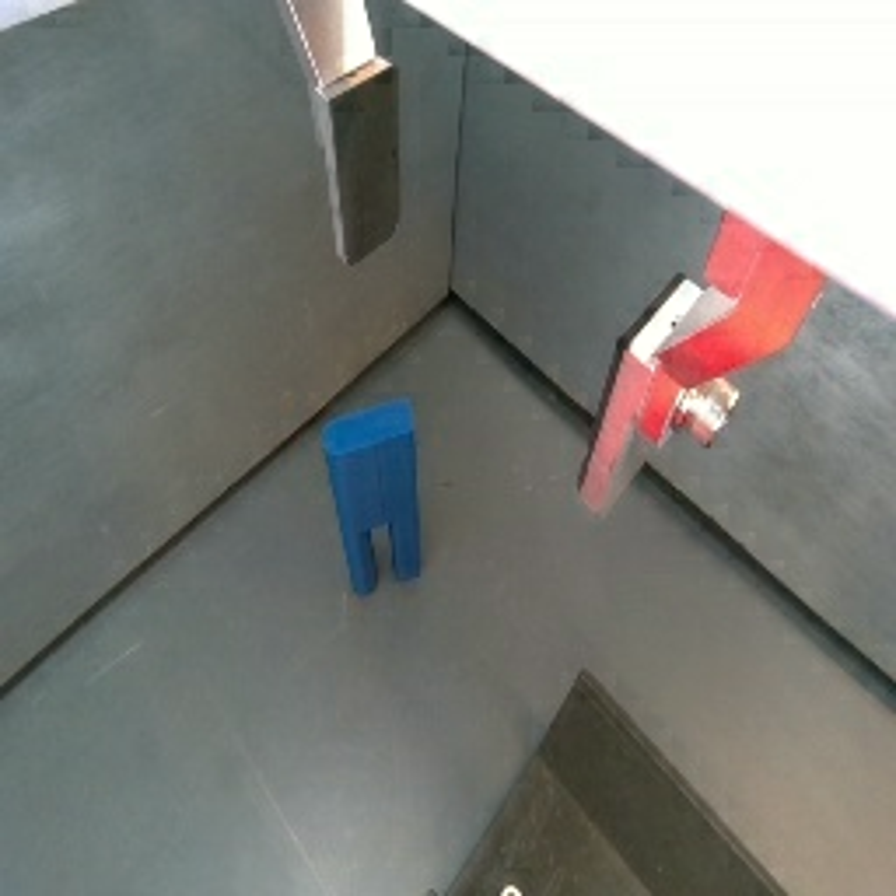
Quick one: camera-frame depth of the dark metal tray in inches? The distance from the camera to the dark metal tray is 9.8 in.
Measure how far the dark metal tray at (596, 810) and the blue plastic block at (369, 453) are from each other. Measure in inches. The blue plastic block at (369, 453) lies at a distance from the dark metal tray at (596, 810) of about 6.3 in.
